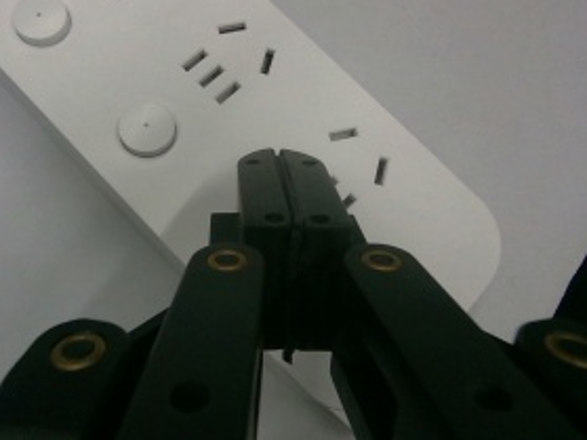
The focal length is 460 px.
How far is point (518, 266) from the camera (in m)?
0.15
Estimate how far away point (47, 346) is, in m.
0.06
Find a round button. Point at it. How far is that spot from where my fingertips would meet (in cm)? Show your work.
Where the fingertips would meet: pixel (285, 218), depth ≈ 11.2 cm
Round button: pixel (146, 127), depth ≈ 11.5 cm
Ahead = object depth - fingertip depth = 11.5 - 11.2 = 0.3 cm
Right of the fingertips ≈ -3.5 cm
Down from the fingertips ≈ -2.3 cm
Total distance = √(ahead² + right² + down²) = √(0.3² + (-3.5)² + (-2.3)²) = 4.2 cm
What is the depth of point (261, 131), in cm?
11.9
